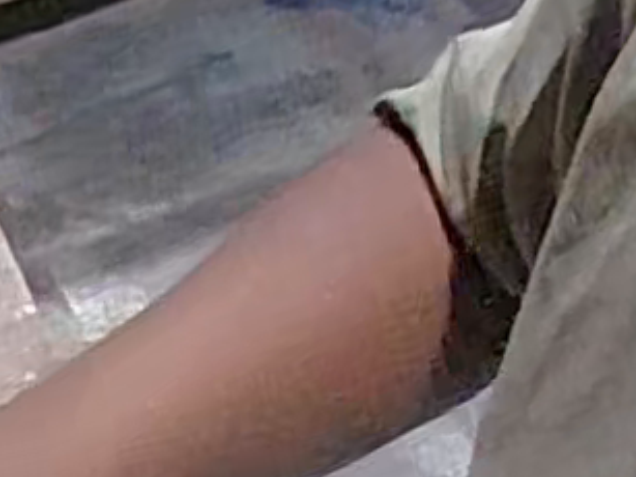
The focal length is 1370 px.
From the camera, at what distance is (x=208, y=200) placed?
6.191 feet

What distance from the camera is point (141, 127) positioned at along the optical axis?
1898 mm

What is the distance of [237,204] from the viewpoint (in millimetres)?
1908

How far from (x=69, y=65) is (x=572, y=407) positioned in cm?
164.7

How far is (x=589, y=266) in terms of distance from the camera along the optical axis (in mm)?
344

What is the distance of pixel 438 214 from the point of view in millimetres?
435

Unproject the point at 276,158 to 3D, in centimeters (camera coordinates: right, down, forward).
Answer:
(-6.1, -11.3, 195.6)

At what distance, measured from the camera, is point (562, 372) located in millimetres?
349

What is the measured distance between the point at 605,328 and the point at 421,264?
10.5 centimetres

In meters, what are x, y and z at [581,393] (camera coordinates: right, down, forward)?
(0.061, 0.037, 0.335)

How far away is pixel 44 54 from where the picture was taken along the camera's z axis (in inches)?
75.33

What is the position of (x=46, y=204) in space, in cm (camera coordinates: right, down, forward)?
(-36.1, -4.7, 179.7)

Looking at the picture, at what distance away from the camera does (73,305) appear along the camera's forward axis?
1.684m

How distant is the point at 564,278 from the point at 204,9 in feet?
5.682

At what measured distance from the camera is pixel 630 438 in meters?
0.306

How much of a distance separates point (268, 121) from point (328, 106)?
0.097 metres
